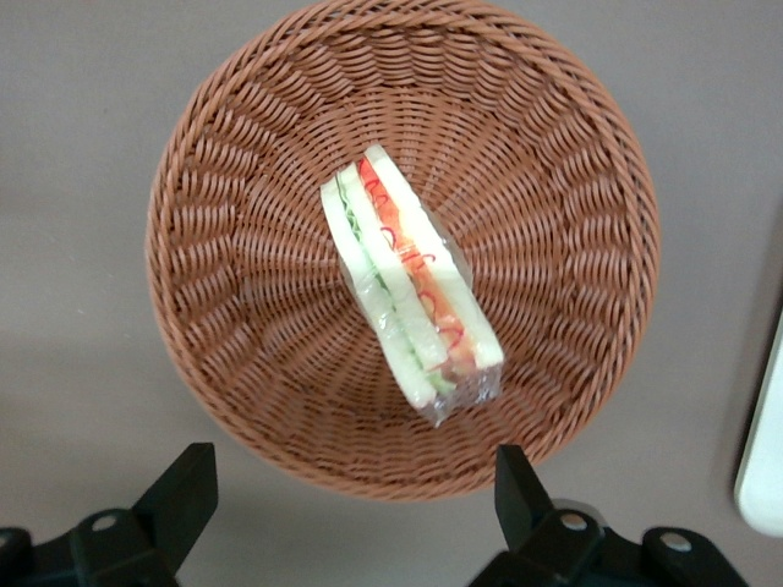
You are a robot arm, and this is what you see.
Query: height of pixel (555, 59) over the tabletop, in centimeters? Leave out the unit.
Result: 5.6
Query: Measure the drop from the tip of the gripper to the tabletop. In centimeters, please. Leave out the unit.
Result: 17.5
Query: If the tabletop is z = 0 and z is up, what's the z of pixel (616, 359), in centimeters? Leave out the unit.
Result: 5.5
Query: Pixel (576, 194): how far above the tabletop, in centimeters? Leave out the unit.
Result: 2.6
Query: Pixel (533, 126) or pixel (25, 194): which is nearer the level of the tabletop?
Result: pixel (25, 194)
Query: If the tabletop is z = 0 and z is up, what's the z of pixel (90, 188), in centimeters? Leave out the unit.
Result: 0.0
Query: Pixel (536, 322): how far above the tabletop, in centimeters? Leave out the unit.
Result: 1.5
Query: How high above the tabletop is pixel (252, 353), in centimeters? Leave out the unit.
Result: 1.8
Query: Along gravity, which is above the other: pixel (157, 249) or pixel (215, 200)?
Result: pixel (157, 249)
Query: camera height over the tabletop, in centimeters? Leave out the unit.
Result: 32.3
